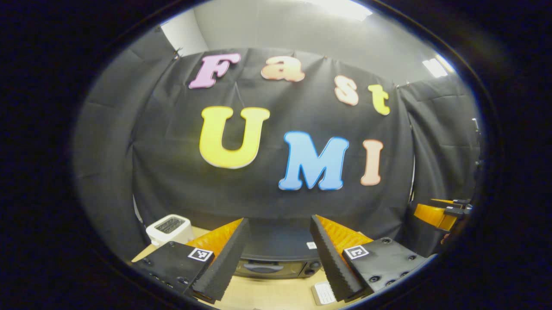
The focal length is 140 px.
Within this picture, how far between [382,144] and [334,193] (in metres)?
0.534

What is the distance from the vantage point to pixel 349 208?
71.5 centimetres

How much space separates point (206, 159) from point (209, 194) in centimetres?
20.8

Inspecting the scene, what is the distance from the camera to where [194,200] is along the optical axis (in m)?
0.624

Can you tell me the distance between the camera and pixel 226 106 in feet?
2.157

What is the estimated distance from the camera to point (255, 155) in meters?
0.656

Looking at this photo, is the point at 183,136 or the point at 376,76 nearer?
the point at 183,136

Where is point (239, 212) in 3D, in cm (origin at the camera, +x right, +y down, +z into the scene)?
(-19.1, 31.8, 65.0)

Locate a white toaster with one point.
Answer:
[169,229]

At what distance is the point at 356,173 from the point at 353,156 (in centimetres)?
11.9

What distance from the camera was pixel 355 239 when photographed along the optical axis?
7.7cm

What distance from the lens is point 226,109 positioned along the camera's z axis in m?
0.646

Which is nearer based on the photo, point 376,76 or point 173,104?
point 173,104

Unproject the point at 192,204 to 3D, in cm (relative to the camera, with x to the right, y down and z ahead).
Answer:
(-46.5, 29.3, 62.4)

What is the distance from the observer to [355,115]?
72.8cm

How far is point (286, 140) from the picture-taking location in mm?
675

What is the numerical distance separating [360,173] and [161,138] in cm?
121.7

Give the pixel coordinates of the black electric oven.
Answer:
(276, 266)

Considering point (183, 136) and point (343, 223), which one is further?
point (343, 223)
